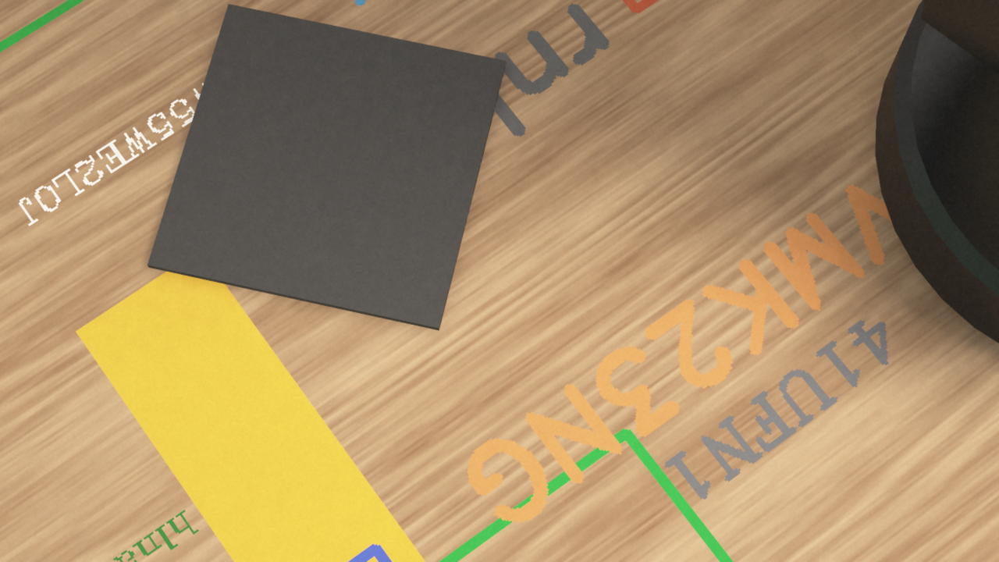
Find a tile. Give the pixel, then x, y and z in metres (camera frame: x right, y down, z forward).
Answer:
[330,166], at (-0.049, -0.033, 0.537)

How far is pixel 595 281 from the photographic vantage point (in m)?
0.527

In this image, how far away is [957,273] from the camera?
1.647 ft

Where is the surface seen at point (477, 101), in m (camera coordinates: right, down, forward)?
(-0.007, -0.053, 0.544)

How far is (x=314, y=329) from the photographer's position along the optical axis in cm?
52.2

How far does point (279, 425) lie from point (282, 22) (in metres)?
0.125

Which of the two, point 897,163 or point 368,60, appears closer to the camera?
point 897,163

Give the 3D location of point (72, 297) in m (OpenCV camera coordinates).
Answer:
(-0.122, 0.005, 0.526)

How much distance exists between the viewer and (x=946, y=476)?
508 millimetres

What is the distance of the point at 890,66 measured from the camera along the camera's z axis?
1.803ft

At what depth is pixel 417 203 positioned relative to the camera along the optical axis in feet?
1.748

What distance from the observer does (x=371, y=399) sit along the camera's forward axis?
51.6 centimetres

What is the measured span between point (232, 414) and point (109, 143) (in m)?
0.092

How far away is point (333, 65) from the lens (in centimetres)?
54.8

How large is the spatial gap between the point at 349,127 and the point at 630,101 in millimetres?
84

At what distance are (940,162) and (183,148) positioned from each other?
0.217 metres

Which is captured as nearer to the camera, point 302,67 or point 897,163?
point 897,163

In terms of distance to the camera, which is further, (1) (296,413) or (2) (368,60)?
(2) (368,60)
